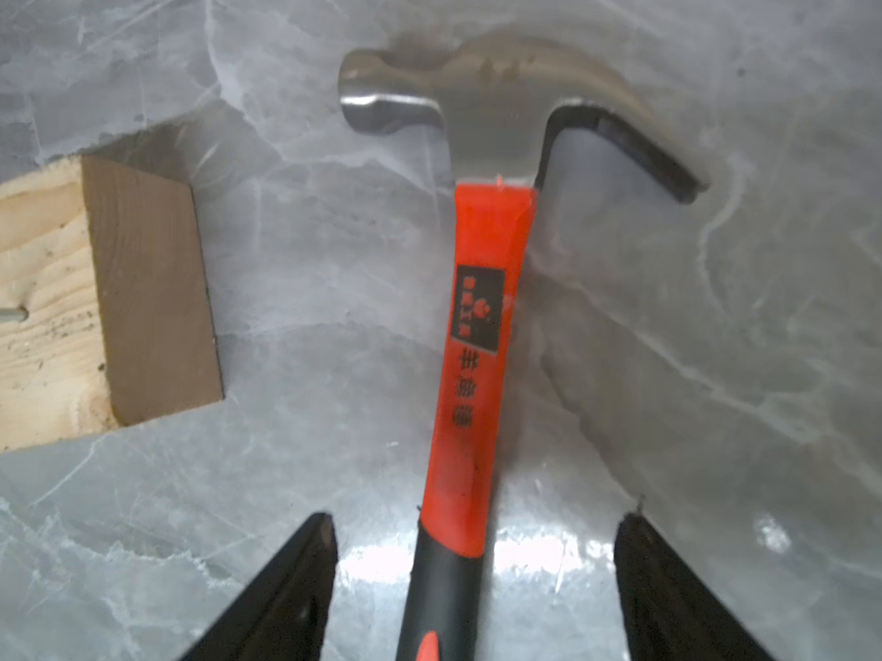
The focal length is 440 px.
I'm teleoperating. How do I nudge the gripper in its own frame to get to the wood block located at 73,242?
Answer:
Left: 12.0 cm / up: 4.1 cm / forward: 5.8 cm
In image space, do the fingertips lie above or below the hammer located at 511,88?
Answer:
Below
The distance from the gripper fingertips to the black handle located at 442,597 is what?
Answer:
4.6 cm
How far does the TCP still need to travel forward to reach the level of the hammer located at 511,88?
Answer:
7.1 cm
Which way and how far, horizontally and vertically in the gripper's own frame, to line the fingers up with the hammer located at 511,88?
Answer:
Right: 1.0 cm / up: 8.0 cm
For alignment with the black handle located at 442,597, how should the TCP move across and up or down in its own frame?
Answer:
Left: 0.9 cm / down: 4.3 cm
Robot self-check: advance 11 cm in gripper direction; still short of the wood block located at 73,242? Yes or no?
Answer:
No
